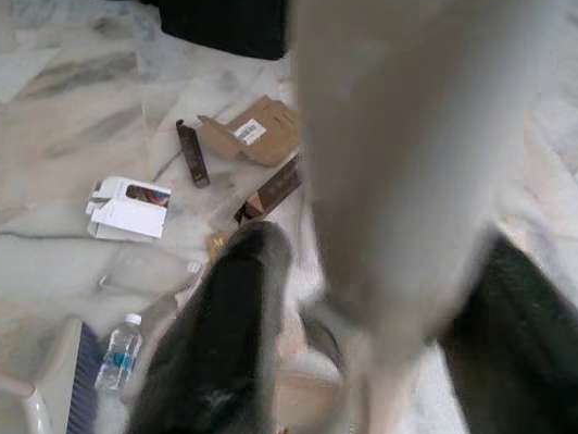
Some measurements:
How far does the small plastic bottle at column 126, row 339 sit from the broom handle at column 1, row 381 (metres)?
Close to 0.286 m.
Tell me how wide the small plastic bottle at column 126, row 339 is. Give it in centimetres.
About 4.9 cm, judging by the image.
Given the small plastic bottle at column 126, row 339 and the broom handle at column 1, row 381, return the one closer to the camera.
the broom handle
